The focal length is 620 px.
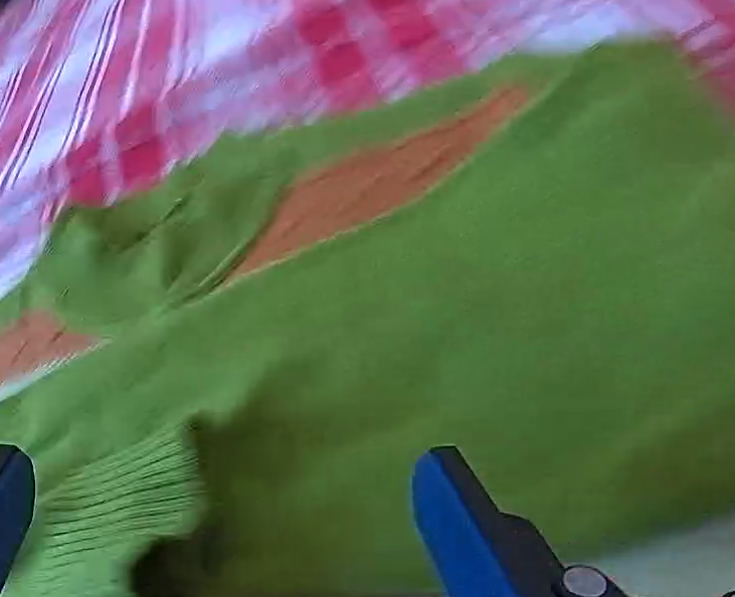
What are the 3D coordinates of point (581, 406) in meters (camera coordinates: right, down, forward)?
(0.050, 0.024, 0.135)

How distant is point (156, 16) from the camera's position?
0.455 m

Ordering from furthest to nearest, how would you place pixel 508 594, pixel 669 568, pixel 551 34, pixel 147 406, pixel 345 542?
pixel 551 34 > pixel 147 406 > pixel 345 542 > pixel 669 568 > pixel 508 594

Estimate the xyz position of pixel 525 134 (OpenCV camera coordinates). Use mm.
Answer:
(52, -51, 188)

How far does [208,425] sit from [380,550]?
2.48 inches

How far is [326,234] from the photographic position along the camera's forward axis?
0.213m

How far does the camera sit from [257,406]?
0.169m

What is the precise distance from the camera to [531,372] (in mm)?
146

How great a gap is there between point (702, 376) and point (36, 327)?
10.47 inches

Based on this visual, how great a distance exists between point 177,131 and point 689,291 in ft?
0.875

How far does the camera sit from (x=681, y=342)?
13.0cm

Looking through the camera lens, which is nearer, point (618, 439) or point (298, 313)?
point (618, 439)

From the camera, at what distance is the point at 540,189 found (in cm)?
17.5

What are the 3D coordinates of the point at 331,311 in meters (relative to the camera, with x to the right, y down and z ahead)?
(-0.011, 0.004, 0.184)

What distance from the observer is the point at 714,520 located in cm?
11.2

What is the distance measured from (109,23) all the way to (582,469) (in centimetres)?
57.5

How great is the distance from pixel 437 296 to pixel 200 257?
107 millimetres

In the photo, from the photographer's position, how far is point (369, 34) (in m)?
0.292

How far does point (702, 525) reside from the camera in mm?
113

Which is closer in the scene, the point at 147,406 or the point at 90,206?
the point at 147,406

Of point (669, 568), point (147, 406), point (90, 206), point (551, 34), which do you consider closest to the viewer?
point (669, 568)

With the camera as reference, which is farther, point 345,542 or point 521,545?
point 345,542

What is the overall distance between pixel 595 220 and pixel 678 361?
48 millimetres
